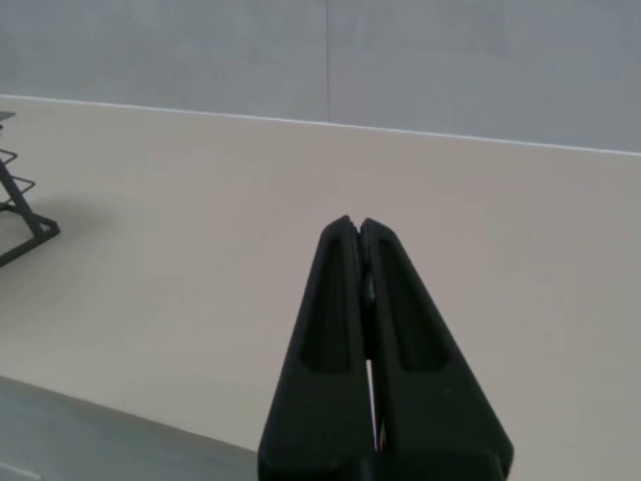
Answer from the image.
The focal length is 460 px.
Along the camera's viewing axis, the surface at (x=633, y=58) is sixty centimetres out.
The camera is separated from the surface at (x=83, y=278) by forty-five centimetres.
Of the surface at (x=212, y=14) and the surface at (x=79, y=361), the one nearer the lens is the surface at (x=79, y=361).
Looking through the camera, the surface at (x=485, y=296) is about forty centimetres away.
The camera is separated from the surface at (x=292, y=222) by fifty centimetres.
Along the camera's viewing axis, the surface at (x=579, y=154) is fifty-seven centimetres out.
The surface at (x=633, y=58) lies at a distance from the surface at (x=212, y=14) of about sixty-two centimetres.
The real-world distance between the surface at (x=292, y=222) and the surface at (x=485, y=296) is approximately twenty-one centimetres.
